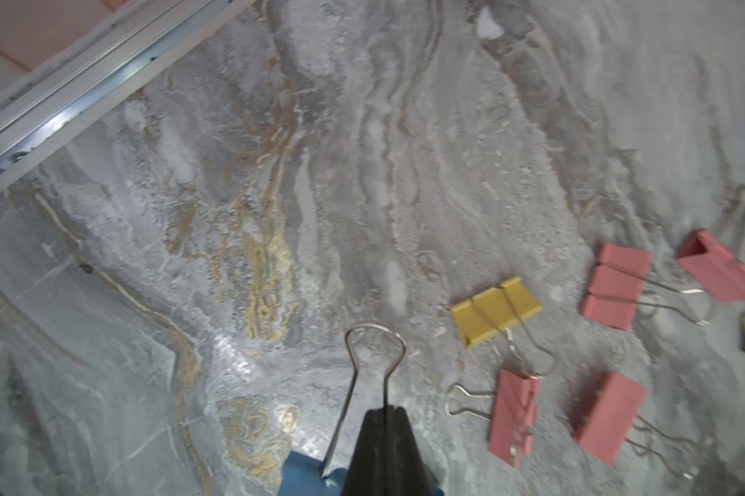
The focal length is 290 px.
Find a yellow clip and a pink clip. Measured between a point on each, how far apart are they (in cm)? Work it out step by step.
Yellow clip: pixel (490, 304), depth ≈ 18.5 cm
Pink clip: pixel (516, 409), depth ≈ 17.9 cm
Difference in the image plane ≈ 6.1 cm
Depth difference = 18.5 − 17.9 = 0.6 cm
Distance = √(difference in the image plane² + depth difference²) = √(6.1² + 0.6²) = 6.1 cm
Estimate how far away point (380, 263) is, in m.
0.188
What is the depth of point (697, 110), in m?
0.218
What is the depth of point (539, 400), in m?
0.199
